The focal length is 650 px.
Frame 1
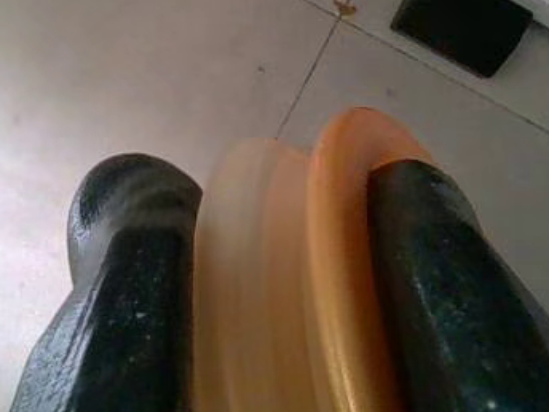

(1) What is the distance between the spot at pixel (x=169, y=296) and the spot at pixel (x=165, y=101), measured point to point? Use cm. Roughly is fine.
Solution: About 62 cm
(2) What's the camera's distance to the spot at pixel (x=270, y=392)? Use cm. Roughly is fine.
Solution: About 7 cm
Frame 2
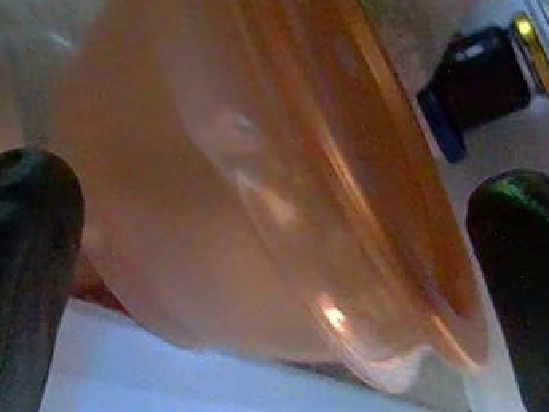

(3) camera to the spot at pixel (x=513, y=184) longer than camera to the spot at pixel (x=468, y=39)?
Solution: No
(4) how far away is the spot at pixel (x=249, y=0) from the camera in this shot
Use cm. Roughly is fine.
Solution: About 10 cm
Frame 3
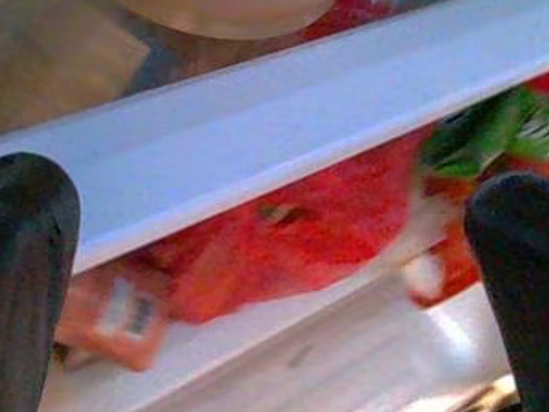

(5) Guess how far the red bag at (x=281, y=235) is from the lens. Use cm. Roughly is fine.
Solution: About 33 cm
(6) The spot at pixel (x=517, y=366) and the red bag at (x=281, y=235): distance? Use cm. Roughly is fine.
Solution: About 24 cm
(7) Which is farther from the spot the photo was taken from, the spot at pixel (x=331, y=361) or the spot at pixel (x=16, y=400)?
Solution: The spot at pixel (x=331, y=361)
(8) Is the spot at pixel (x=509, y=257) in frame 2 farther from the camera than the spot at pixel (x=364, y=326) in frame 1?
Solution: Yes
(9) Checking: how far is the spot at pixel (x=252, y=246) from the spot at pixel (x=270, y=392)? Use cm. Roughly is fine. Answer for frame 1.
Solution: About 2 cm
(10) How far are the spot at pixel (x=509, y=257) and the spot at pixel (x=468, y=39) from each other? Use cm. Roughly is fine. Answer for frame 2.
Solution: About 47 cm
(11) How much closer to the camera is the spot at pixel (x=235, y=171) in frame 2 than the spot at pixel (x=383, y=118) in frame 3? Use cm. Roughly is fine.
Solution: 5 cm
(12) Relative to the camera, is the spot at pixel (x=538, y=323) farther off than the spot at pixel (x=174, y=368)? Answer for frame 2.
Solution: No
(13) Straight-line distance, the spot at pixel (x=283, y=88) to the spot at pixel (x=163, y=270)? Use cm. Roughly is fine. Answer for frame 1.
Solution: About 62 cm
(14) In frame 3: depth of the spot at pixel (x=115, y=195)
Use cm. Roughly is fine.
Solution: About 13 cm
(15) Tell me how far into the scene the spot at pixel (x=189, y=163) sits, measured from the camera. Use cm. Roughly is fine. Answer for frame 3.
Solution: About 13 cm
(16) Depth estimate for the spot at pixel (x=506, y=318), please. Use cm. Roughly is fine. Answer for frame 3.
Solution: About 10 cm
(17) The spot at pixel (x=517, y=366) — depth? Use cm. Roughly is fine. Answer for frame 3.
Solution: About 9 cm
